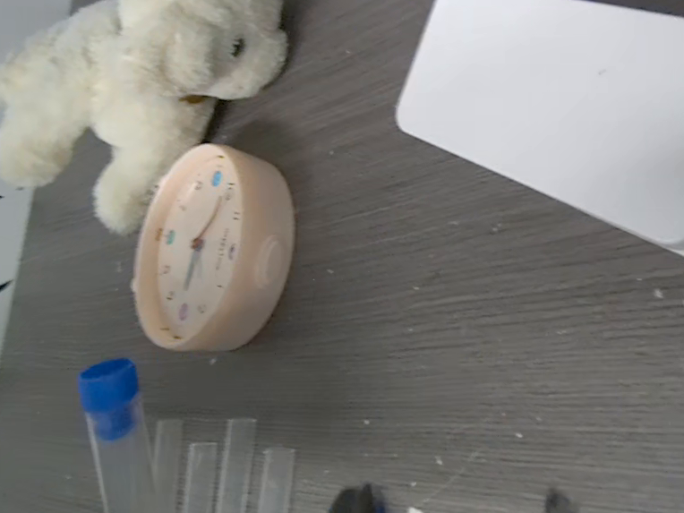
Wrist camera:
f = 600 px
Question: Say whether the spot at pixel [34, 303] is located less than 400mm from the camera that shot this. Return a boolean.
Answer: false

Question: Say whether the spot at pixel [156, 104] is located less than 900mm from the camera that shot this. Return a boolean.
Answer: true

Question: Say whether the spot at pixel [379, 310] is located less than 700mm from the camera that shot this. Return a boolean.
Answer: true

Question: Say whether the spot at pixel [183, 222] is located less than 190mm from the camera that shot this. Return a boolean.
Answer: false

